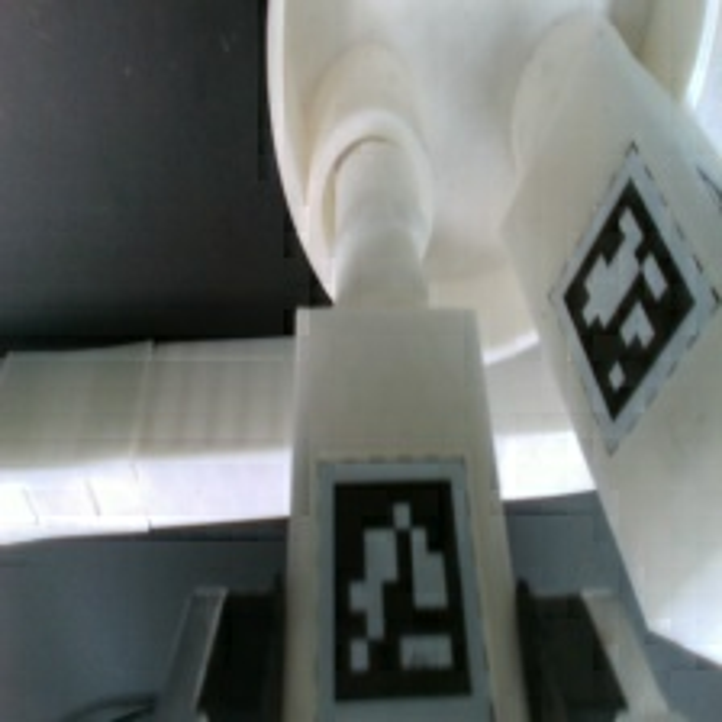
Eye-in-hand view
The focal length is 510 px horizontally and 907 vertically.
In the depth comparison of point [117, 475] and point [701, 420], the closer one is point [701, 420].
Point [17, 559] has a depth from the camera of 22cm.
A string stretched from point [340, 182] to point [165, 285] would measure 8cm.
In this image, the depth of point [340, 182] is roughly 12cm.
In the comparison between point [165, 285] and point [407, 330], the closer to the camera is point [407, 330].
